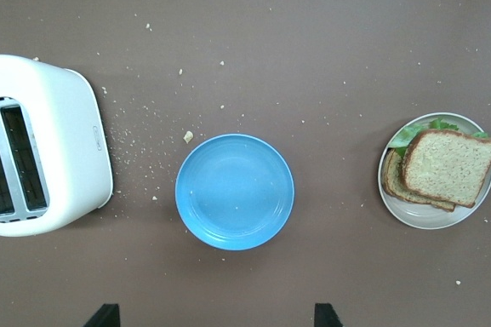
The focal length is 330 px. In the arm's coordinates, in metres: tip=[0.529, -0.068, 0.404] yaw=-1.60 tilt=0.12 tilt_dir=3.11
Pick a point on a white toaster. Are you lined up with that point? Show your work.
White toaster: pixel (28, 145)
Where the gripper would land: (233, 172)
Error right in the picture: about -0.257 m
Error up in the picture: about 0.065 m
Picture right, in the arm's axes = (cos(yaw), sin(yaw)) = (cos(-1.60), sin(-1.60)) = (-0.029, -1.000)
Picture up, in the arm's axes = (-sin(yaw), cos(yaw)) = (1.000, -0.029)
Move = error right * picture right + error up * picture up = -0.257 * (-0.029, -1.000) + 0.065 * (1.000, -0.029) = (0.072, 0.255) m
Target = tip + move = (0.529, -0.068) + (0.072, 0.255) = (0.601, 0.187) m
Distance to move = sqrt(0.072^2 + 0.255^2) = 0.265 m
Lined up (within 0.02 m)? 0.265 >= 0.02, so no
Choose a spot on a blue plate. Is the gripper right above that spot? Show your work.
Blue plate: pixel (234, 190)
Where the gripper would land: (233, 172)
Error right in the picture: about 0.002 m
Error up in the picture: about -0.031 m
Picture right, in the arm's axes = (cos(yaw), sin(yaw)) = (cos(-1.60), sin(-1.60)) = (-0.029, -1.000)
Picture up, in the arm's axes = (-sin(yaw), cos(yaw)) = (1.000, -0.029)
Move = error right * picture right + error up * picture up = 0.002 * (-0.029, -1.000) + (-0.031) * (1.000, -0.029) = (-0.031, -0.001) m
Target = tip + move = (0.529, -0.068) + (-0.031, -0.001) = (0.498, -0.069) m
Distance to move = sqrt((-0.031)^2 + (-0.001)^2) = 0.031 m
Lined up (within 0.02 m)? 0.031 >= 0.02, so no
